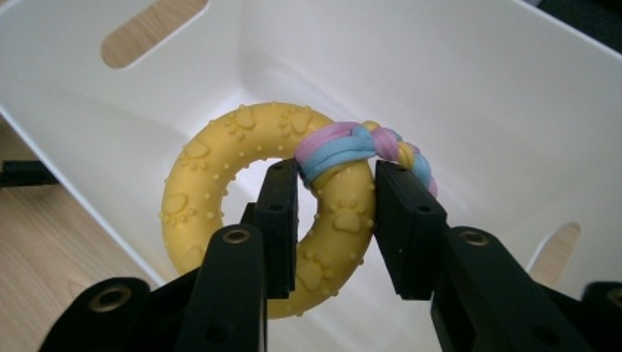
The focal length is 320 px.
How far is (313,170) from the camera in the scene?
0.319 ft

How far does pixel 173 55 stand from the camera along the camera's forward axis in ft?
0.721

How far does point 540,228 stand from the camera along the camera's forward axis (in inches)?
9.63

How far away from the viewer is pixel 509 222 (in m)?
0.246

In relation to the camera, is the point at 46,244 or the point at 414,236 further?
the point at 46,244

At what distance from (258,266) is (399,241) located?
3.6 cm

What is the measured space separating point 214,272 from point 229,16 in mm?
227

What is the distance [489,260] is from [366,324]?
7.52 inches

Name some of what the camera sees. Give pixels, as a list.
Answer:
- ring (222, 182)

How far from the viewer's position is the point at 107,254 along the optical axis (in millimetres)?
244

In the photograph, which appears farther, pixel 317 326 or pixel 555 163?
pixel 317 326

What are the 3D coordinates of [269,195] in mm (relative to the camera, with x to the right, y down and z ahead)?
(-10, 5, 80)

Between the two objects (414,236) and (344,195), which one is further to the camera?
(344,195)

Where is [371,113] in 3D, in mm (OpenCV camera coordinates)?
(53, -53, 273)

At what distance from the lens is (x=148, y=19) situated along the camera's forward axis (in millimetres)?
332

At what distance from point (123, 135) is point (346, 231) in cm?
19.5

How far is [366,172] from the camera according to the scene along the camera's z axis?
9.8 centimetres

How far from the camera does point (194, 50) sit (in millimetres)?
230
